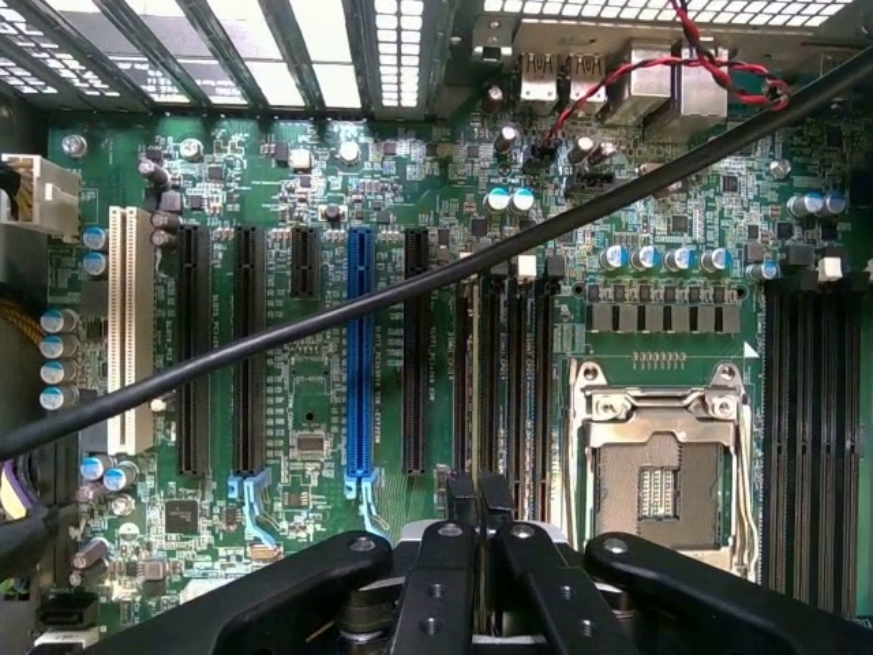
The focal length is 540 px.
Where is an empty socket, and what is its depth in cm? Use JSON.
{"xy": [656, 471], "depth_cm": 20.9}
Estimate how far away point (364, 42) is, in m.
0.147
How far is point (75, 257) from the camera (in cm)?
19.6
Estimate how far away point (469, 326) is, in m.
0.204
